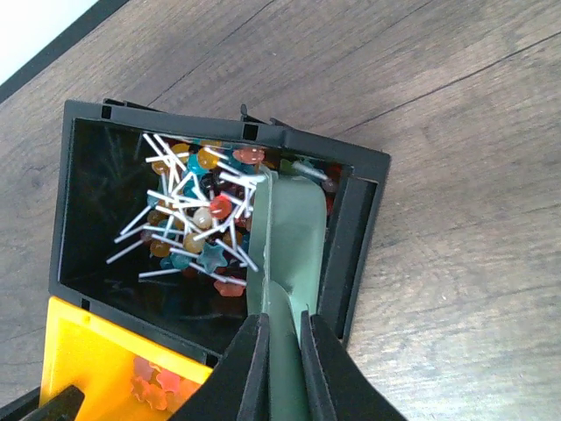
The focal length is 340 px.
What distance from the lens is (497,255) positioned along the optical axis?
0.186 meters

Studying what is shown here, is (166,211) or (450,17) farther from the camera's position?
(166,211)

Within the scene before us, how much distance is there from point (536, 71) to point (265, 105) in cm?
15.4

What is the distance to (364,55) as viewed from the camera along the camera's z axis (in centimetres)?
20.7

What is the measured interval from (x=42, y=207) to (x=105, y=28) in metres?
0.179

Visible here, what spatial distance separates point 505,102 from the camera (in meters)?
0.180

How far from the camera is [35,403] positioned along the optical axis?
0.221m

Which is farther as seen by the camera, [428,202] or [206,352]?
[428,202]

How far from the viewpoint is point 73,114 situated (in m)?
0.191

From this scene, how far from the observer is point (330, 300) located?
168 millimetres

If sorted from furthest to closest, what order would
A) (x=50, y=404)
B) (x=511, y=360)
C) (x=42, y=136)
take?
(x=42, y=136) > (x=50, y=404) > (x=511, y=360)

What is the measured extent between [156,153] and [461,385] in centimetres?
24.5

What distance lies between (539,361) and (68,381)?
0.287m

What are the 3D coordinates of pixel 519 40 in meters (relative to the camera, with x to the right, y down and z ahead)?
(0.125, -0.088, 0.176)

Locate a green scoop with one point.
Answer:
(289,229)

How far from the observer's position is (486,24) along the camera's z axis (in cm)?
18.1

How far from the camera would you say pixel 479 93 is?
0.184 metres

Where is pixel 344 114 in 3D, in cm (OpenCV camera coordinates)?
(4.1, -6.0, 21.3)
